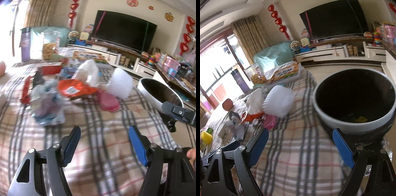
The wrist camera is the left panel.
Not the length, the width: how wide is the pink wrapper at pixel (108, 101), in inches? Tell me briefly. Approximately 2.3 inches.
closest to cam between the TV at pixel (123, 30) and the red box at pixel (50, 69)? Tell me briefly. Going with the red box.
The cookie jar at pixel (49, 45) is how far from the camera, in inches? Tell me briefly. Around 12.1 inches.
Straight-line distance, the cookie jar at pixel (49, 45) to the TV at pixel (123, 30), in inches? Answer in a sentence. It comes to 61.0 inches.
